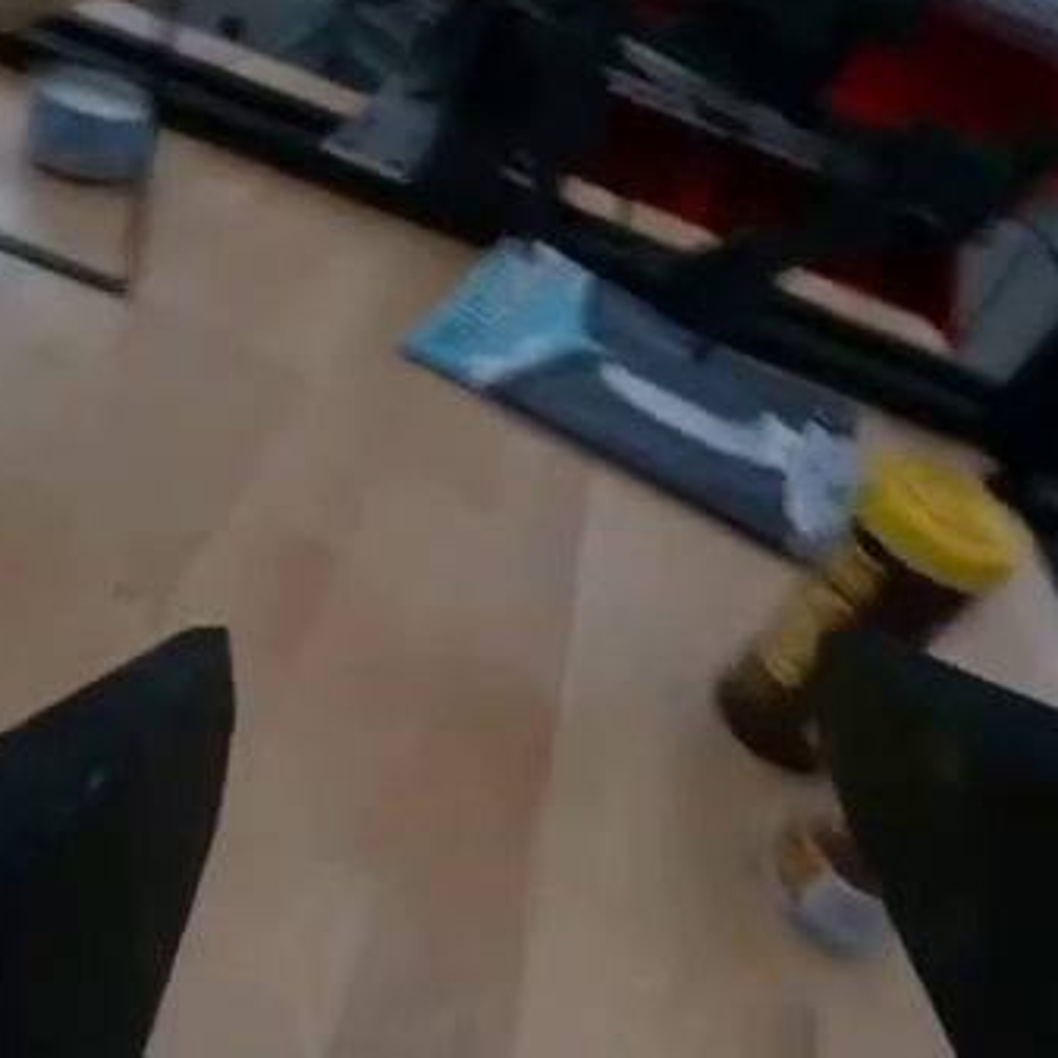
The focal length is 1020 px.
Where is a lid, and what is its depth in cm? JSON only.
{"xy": [937, 519], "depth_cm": 29.1}
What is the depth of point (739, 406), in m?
0.521
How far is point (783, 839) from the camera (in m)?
0.310
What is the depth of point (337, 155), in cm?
58.1
